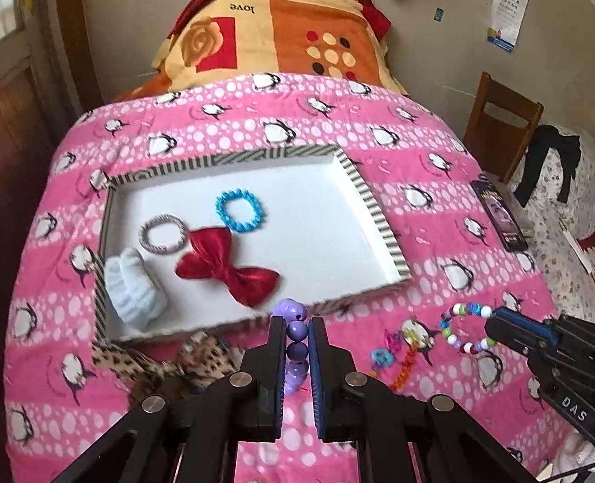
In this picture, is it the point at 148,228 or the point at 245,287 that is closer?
the point at 245,287

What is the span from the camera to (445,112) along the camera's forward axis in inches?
36.64

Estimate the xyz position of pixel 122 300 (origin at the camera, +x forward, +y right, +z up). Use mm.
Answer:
(227, -166, -54)

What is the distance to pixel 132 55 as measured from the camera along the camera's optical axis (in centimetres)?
56.9

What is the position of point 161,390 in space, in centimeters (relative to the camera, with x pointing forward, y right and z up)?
(19.1, -11.4, -12.2)

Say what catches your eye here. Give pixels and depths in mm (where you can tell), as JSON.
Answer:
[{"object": "purple bead bracelet", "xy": [296, 340]}, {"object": "leopard bow", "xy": [161, 363], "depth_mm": 227}, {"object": "bright plastic chain", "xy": [395, 354]}, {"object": "white scrunchie", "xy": [134, 291], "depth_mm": 232}, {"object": "pink penguin blanket", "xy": [390, 142], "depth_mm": 472}, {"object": "striped tray", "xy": [383, 222], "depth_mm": 328}]

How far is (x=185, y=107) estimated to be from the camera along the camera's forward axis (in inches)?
17.71

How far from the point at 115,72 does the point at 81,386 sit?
0.822 metres

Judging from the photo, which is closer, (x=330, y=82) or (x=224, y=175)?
(x=224, y=175)

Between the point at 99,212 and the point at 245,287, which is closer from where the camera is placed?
the point at 245,287

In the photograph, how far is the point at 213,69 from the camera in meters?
0.477

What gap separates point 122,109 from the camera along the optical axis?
0.433 m

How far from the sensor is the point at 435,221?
397mm

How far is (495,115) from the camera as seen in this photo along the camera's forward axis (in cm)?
87.5

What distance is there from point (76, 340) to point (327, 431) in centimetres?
30.7

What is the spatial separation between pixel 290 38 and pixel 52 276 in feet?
2.053

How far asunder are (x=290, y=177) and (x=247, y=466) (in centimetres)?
35.8

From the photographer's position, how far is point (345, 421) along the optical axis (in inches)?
2.42
